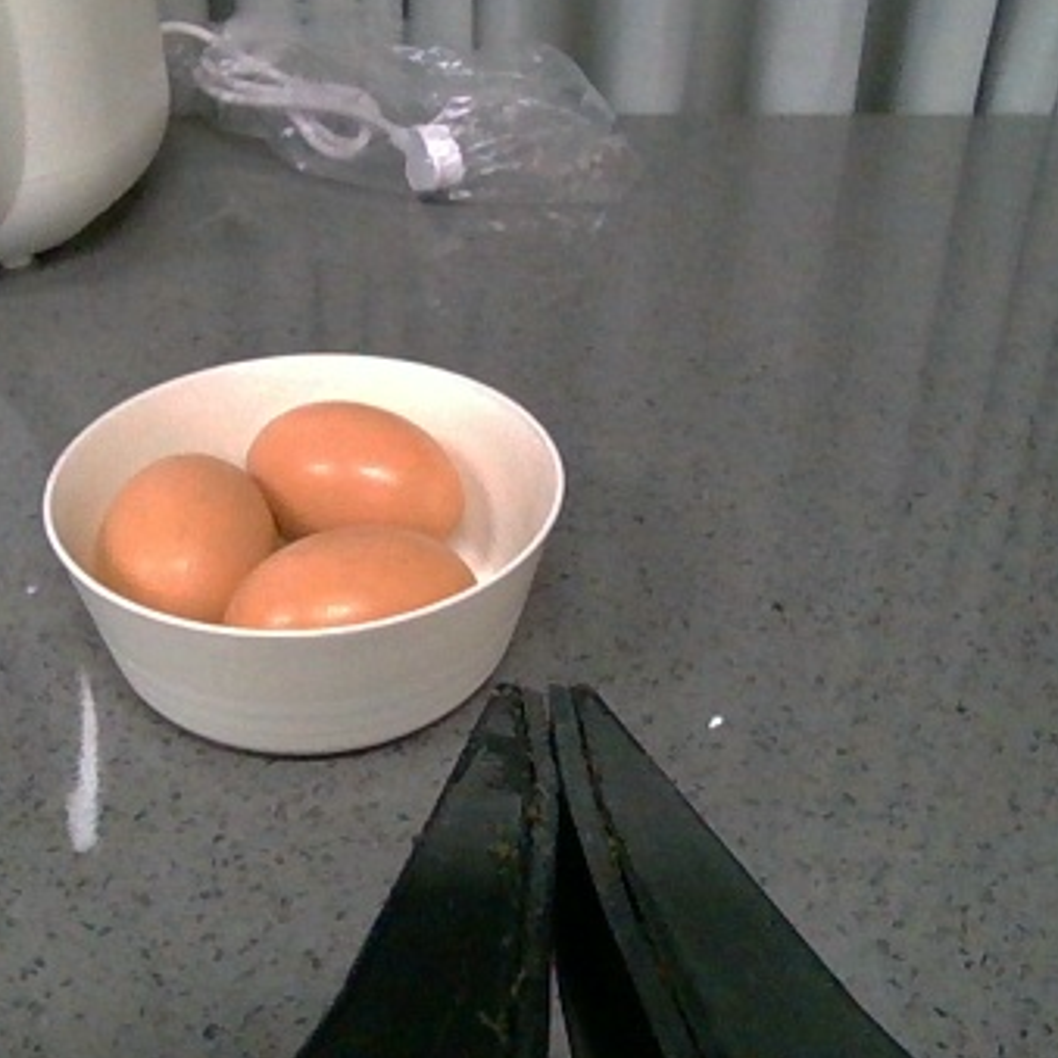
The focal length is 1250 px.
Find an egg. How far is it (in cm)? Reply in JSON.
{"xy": [335, 463], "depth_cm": 31.1}
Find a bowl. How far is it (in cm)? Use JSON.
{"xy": [316, 691], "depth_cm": 25.2}
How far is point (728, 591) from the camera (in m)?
0.326
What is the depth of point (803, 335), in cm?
46.2
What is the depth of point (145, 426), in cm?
31.8
